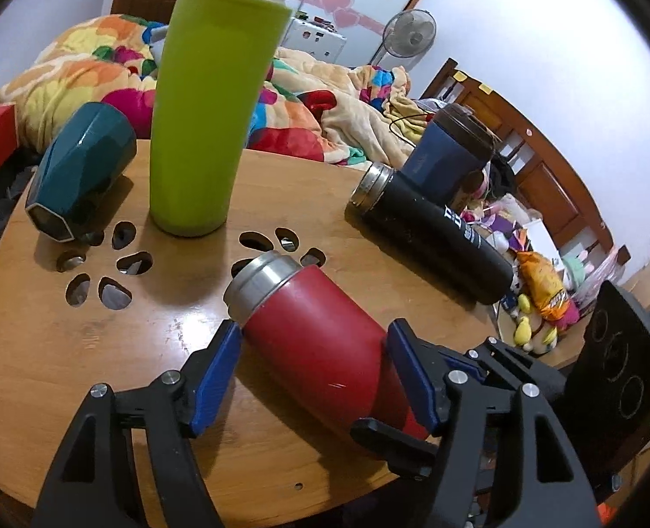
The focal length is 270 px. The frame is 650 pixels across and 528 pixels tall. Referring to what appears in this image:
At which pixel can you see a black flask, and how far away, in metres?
[434, 236], 0.251 metres

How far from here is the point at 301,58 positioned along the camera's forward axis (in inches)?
33.10

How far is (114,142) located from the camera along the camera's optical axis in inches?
5.12

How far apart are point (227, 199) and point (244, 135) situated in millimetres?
53

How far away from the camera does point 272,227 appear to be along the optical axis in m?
0.222

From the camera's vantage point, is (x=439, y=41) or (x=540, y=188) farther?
(x=439, y=41)

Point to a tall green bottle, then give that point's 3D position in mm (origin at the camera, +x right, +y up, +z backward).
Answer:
(212, 105), at (-56, 78, -107)

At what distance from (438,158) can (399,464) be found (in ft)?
0.902

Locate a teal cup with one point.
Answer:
(81, 175)

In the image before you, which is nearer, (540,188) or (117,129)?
(117,129)

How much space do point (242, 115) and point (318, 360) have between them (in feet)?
0.428

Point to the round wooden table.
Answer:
[55, 344]

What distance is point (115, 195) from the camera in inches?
6.51

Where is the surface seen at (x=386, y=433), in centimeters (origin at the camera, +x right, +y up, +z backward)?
(2.5, -6.9, -9.2)

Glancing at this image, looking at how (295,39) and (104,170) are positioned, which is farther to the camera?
(295,39)

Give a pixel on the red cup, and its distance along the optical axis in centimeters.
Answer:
(321, 344), 11.1 centimeters

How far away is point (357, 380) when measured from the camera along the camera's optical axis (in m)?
0.108

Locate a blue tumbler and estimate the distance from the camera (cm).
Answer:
(447,153), 24.5 cm

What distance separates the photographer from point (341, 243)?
0.247m

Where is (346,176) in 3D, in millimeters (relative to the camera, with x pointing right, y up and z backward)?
(27, 110, -326)

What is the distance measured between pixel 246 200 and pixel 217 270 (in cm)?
8.1

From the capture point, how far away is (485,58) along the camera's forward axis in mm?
999

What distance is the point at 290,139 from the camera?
0.460 m
